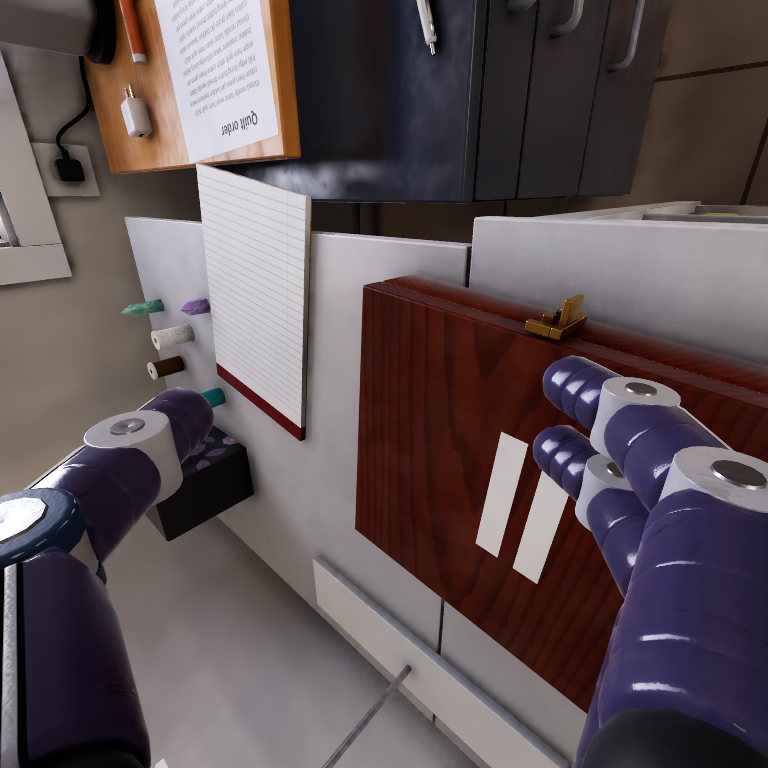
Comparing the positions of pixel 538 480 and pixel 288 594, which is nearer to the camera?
pixel 538 480

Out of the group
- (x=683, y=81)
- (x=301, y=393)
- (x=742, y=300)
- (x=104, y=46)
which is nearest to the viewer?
(x=742, y=300)

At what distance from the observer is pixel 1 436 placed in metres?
0.787

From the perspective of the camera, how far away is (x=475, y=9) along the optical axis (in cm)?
34.6

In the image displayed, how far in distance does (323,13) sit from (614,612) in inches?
23.73

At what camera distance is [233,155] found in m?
0.492

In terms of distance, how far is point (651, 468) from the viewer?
3.05 inches

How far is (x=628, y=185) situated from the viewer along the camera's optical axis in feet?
2.546

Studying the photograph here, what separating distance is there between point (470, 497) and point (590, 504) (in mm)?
199

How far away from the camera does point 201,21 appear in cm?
45.3

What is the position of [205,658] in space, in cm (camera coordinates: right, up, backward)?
(-28.8, -44.3, -67.1)

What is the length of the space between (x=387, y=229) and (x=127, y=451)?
131.3cm

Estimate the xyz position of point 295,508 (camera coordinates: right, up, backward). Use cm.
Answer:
(-13.6, -19.1, -63.7)

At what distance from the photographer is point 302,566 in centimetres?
69.0

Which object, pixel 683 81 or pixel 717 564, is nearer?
pixel 717 564

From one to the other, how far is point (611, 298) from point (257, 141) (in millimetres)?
404

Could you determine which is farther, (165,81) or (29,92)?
(29,92)

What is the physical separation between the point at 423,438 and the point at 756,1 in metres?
0.929

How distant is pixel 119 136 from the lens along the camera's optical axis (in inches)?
27.06

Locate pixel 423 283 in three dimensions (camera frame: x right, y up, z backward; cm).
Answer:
(3.0, 7.6, -31.6)

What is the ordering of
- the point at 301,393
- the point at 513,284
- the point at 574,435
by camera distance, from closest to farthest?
the point at 574,435, the point at 513,284, the point at 301,393

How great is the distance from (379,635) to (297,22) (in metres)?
0.759

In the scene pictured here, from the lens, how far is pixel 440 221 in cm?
117.0
